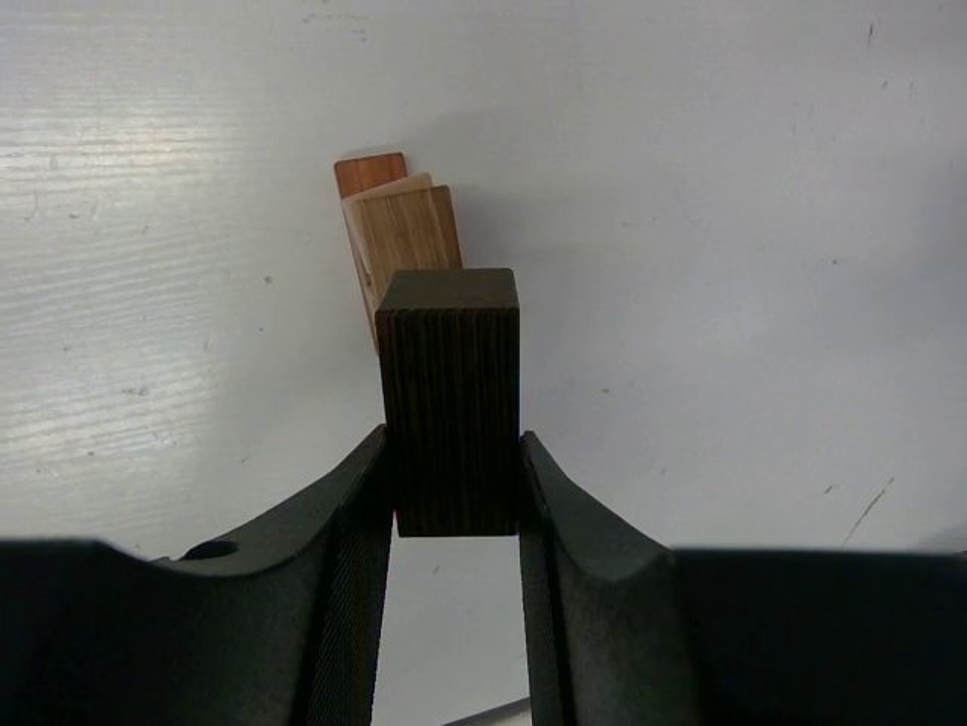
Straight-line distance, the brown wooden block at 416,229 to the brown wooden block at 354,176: 78 millimeters.
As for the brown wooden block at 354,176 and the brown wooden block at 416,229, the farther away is the brown wooden block at 354,176.
